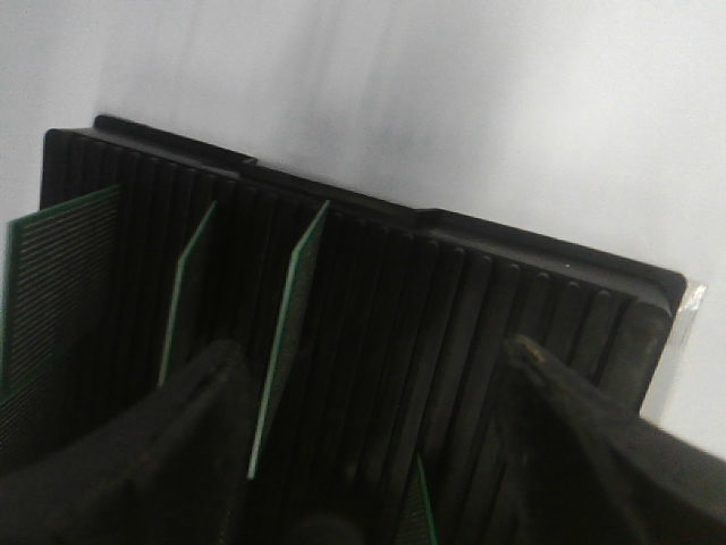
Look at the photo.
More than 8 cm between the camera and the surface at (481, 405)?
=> Yes.
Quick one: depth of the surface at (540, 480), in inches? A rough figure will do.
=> Around 4 in.
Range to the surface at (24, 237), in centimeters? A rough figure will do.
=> Around 17 cm.
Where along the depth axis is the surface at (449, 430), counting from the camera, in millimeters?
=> Around 196 mm.
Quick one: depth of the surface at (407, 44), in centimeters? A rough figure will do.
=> Around 23 cm.
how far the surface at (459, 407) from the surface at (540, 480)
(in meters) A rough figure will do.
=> Around 0.10 m.
